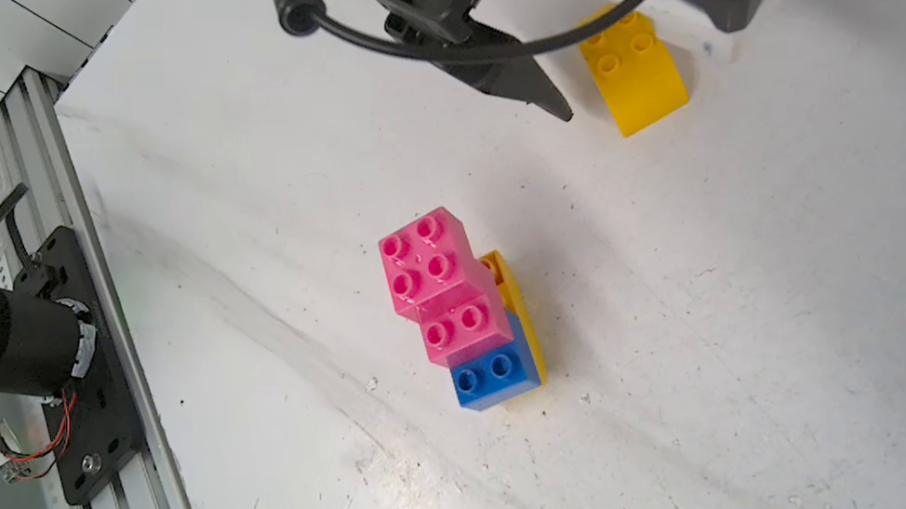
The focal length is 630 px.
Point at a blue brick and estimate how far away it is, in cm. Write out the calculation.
Pixel: (489, 379)
Edges: (452, 378), (529, 347)
Size in pixels = sqrt((529 - 452)**2 + (378 - 347)**2) = 83 px
True size ~ 3.5 cm
Depth = focal length * true size / size in pixels = 630 * 3.5 / 83 = 26.6 cm
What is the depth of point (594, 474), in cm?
26.6
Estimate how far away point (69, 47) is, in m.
0.615
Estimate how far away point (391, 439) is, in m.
0.318
